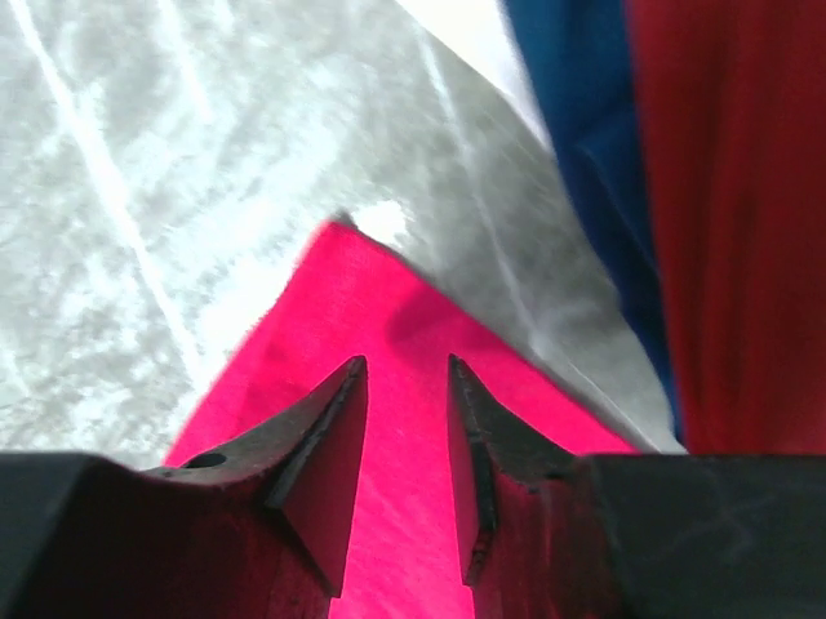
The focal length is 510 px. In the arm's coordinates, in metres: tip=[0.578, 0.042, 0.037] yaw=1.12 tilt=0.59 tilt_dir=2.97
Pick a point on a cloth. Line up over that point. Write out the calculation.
Cloth: pixel (351, 302)
Spot straight below the gripper: (416, 348)
Error right in the picture ≈ -0.020 m
Error up in the picture ≈ 0.015 m
Picture right, in the arm's axes = (cos(yaw), sin(yaw)) = (cos(1.12), sin(1.12)) = (0.436, 0.900)
Picture up, in the arm's axes = (-sin(yaw), cos(yaw)) = (-0.900, 0.436)
Move = error right × picture right + error up × picture up = -0.020 × (0.436, 0.900) + 0.015 × (-0.900, 0.436) = (-0.022, -0.011) m
New position = tip + move = (0.578, 0.042) + (-0.022, -0.011) = (0.556, 0.031) m
Length of the move = √((-0.022)² + (-0.011)²) = 0.025 m
Lined up before moving (within 0.02 m)? 0.025 ≥ 0.02, so no
